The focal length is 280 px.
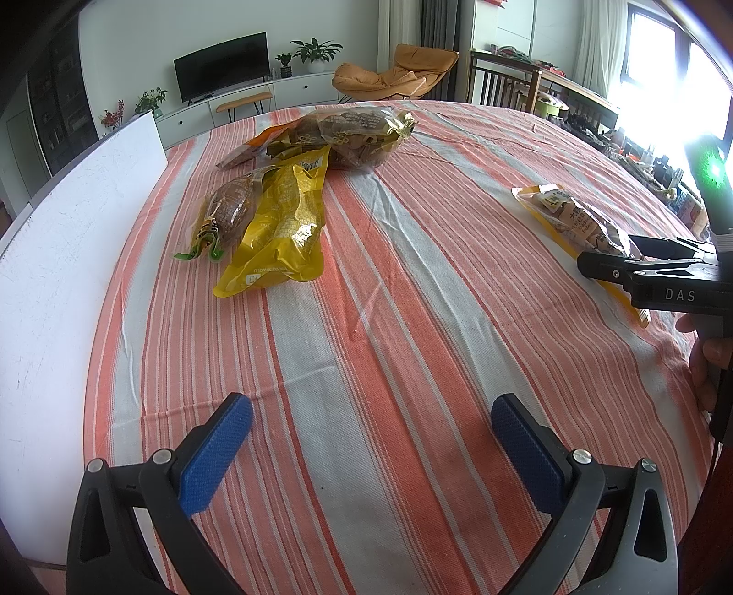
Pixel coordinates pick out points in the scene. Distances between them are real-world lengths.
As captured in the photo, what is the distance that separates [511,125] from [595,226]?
362mm

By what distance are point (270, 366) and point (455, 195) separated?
0.186 metres

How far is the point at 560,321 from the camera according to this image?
0.134m

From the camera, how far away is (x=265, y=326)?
13.4 cm

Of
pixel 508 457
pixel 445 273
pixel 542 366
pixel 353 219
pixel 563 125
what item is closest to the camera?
pixel 508 457

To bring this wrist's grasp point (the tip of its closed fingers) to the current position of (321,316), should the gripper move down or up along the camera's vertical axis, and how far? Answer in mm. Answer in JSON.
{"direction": "up", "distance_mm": 34}

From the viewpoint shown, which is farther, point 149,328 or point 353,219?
point 353,219

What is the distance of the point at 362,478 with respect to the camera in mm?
93

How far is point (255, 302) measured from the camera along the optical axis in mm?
143

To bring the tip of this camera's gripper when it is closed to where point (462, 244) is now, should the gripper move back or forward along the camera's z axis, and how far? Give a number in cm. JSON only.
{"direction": "forward", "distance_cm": 3.9}

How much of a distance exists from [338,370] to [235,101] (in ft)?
8.339

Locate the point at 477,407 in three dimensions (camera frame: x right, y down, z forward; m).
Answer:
(0.045, 0.040, 0.109)

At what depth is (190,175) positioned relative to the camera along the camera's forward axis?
256 millimetres

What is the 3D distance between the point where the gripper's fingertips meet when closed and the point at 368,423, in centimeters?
2.5

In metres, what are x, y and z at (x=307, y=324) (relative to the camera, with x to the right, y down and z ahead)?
(-0.031, 0.005, 0.134)

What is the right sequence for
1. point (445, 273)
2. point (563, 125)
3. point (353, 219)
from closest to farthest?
point (445, 273)
point (353, 219)
point (563, 125)

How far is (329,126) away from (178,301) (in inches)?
7.15

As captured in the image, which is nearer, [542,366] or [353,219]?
[542,366]

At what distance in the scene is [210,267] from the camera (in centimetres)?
16.0

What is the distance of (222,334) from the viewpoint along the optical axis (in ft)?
0.427

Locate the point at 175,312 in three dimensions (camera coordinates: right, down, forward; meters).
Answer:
(-0.116, -0.001, 0.139)

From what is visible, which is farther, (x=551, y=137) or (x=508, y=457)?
(x=551, y=137)

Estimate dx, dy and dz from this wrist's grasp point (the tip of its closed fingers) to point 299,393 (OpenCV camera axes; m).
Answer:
(-0.030, -0.001, -0.016)

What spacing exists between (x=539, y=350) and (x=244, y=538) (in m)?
0.158

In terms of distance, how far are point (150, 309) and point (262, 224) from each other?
0.093 metres

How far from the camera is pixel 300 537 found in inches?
3.07

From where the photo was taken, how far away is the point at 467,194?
20.9 cm
